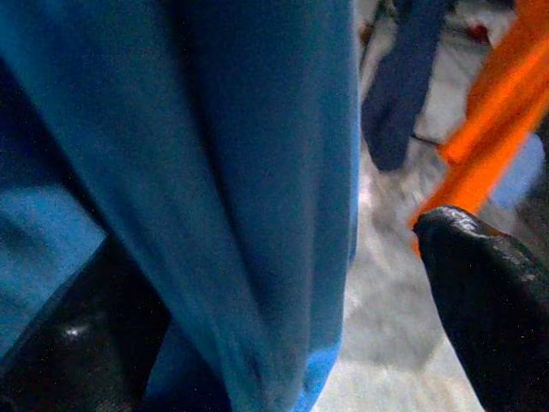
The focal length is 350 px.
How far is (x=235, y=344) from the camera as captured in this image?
69 millimetres

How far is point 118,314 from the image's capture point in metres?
0.06

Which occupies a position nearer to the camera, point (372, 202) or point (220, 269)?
point (220, 269)

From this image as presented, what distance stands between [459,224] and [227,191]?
0.06 m

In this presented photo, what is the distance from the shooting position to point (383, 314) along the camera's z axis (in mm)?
791

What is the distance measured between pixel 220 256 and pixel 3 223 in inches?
1.64

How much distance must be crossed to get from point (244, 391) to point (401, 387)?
77.2cm

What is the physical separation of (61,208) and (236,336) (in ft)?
0.14

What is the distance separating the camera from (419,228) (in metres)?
0.11

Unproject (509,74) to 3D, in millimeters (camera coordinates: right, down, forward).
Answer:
(319, -174, 468)

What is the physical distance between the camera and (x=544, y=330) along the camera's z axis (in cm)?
5.6

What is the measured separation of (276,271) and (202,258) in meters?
0.01

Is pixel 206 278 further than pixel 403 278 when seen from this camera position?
No

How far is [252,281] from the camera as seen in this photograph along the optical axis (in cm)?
6.8

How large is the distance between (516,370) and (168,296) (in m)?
0.06

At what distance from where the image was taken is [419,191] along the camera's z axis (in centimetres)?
99.0

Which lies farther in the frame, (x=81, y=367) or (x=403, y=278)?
(x=403, y=278)

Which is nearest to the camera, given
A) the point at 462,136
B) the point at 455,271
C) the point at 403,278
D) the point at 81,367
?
the point at 81,367

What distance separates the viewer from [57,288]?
0.206ft

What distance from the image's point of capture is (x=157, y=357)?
70 millimetres

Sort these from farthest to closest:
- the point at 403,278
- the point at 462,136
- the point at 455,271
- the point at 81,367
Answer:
the point at 403,278, the point at 462,136, the point at 455,271, the point at 81,367

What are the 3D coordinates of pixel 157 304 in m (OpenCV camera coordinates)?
(-0.023, 0.020, 0.068)

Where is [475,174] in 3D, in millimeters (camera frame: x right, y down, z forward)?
(316, -44, 542)
